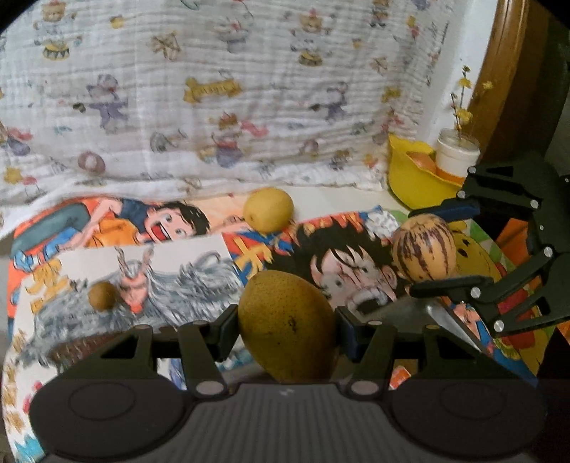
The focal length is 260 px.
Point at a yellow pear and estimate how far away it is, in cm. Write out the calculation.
Pixel: (269, 210)
Edges: (242, 216), (293, 205)
Size in the image = √((293 - 242)² + (216 - 205)²) = 52 px
Actual size ≈ 6.2 cm
Distance from the camera = focal length × actual size / size in the image = 260 × 6.2 / 52 = 31.0 cm
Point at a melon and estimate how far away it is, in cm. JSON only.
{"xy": [424, 249], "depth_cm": 15.8}
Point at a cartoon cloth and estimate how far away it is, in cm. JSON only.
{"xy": [185, 263], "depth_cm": 26.4}
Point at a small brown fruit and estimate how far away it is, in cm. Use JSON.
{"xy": [102, 295], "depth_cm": 18.6}
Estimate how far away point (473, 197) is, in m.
0.166
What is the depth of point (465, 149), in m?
0.352
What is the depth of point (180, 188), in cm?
31.7
